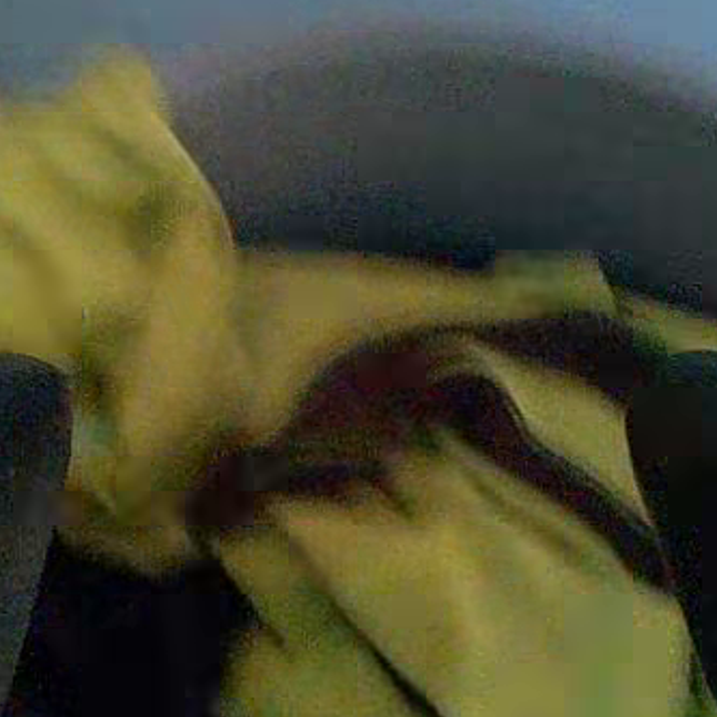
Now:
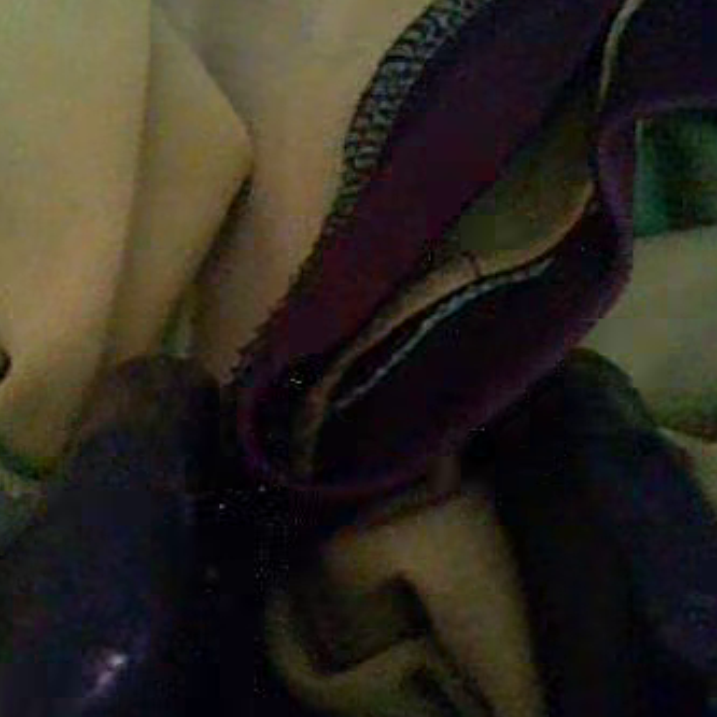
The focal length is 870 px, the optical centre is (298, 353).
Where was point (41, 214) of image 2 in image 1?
[141, 400]
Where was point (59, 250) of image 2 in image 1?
[143, 416]
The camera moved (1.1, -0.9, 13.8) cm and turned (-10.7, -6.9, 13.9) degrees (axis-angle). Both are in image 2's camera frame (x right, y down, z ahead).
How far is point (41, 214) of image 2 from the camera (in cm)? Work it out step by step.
In image 1: (141, 400)
Lens distortion: small
With the camera's turn undone = (141, 400) rotated by (10.7, 6.9, -13.9) degrees = (242, 262)
Parallax in x = 242 - 41 = 201 px
Pixels from centre = 242 - 298 = -56 px
Depth = (focal length * move right - pixels from centre * move ahead) / parallax = (870 * 1.1 - (-56) * 13.8) / 201 = (957 - (-772.8)) / 201 = 1729.8 / 201 = 8.6 cm
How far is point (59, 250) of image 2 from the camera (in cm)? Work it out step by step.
In image 1: (143, 416)
Lens distortion: small
With the camera's turn undone = (143, 416) rotated by (10.7, 6.9, -13.9) degrees = (248, 277)
Parallax in x = 248 - 59 = 189 px
Pixels from centre = 248 - 298 = -50 px
Depth = (focal length * move right - pixels from centre * move ahead) / parallax = (870 * 1.1 - (-50) * 13.8) / 189 = (957 - (-690)) / 189 = 1647 / 189 = 8.7 cm
